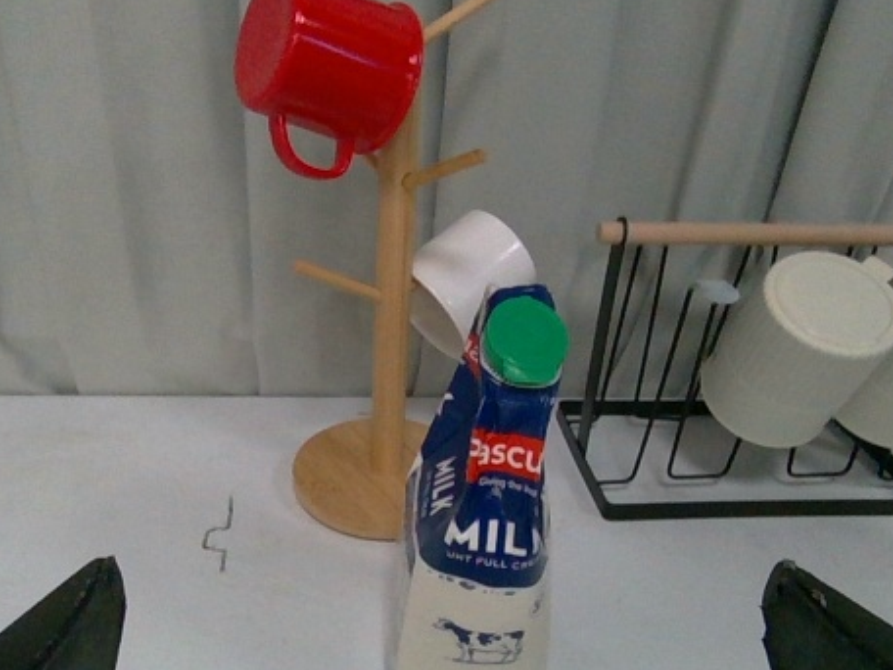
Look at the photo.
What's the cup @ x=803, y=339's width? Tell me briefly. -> Close to 3.0 inches.
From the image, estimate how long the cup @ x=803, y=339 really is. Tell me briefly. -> About 5.0 inches.
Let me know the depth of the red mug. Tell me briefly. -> That's 14.0 inches.
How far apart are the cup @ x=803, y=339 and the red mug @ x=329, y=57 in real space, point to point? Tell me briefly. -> My estimate is 11.3 inches.
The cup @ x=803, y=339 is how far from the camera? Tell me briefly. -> Maybe 16.4 inches.
